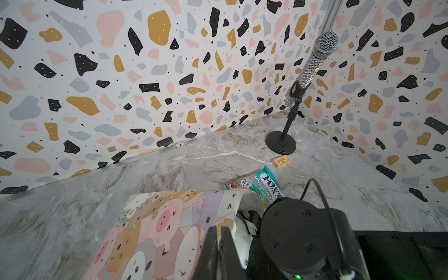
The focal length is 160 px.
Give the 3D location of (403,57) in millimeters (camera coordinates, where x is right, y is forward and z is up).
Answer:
(549, 507, 236)

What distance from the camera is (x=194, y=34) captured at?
0.43m

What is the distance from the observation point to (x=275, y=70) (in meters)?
0.66

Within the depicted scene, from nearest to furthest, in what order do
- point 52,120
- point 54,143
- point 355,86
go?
point 52,120 < point 54,143 < point 355,86

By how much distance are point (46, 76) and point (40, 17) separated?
99mm

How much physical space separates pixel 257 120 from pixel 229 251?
691mm

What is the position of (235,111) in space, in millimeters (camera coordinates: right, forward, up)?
(46, 672, 109)

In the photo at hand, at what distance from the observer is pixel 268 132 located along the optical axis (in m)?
0.66

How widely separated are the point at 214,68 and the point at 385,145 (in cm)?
66.4

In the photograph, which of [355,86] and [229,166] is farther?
[355,86]

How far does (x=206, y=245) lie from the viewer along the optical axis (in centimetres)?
7.7

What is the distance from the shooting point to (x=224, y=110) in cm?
63.3

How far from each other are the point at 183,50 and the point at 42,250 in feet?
1.76

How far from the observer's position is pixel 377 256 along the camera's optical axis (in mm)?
140

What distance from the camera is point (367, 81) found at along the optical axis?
1.934 feet

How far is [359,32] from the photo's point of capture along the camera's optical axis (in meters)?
0.58

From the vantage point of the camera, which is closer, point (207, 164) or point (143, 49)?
point (143, 49)

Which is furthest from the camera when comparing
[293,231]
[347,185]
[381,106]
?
[381,106]

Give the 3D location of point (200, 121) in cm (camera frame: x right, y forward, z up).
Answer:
(-9.3, 60.3, 6.4)

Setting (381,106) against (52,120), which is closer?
(52,120)

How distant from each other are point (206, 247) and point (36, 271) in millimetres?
464

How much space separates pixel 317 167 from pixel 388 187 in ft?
0.71

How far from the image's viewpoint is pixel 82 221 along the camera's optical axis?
361mm
